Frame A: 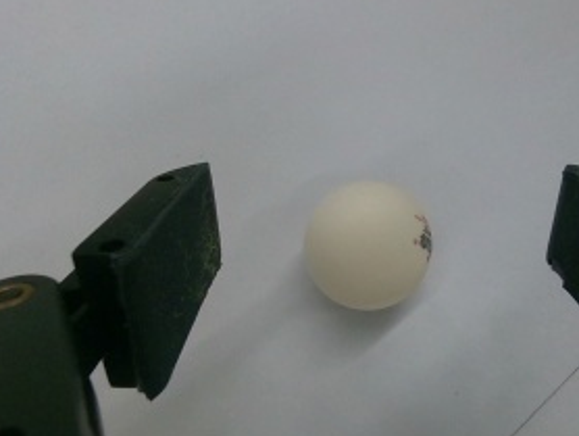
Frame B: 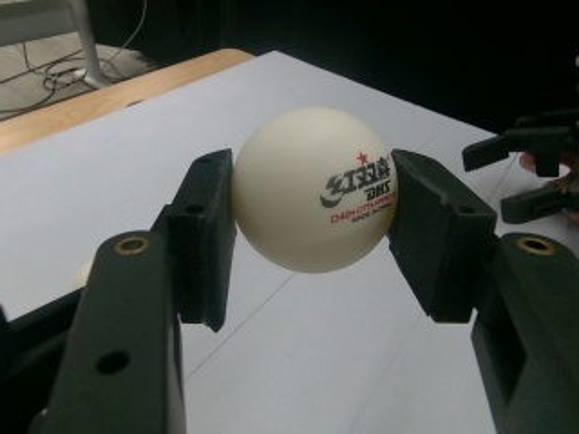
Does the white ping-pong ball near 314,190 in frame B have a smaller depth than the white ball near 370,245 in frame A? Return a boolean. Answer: True
